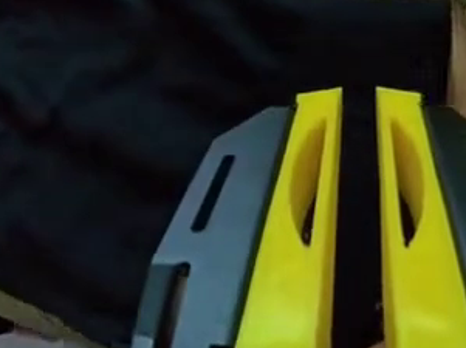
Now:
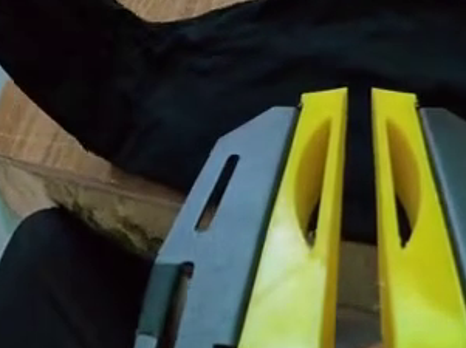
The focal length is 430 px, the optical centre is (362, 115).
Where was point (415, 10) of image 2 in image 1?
[66, 4]
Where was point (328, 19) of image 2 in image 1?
out of view
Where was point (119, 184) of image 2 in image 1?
out of view
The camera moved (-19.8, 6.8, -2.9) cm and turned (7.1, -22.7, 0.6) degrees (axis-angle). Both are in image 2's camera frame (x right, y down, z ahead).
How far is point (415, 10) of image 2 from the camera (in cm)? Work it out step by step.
Same point in image 1: (66, 4)
Lens distortion: too large to triangulate
Depth by eye ≈ 50.2 cm
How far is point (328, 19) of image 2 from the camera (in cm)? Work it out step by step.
Same point in image 1: out of view, so can't triangulate
Depth by eye ≈ 55.8 cm
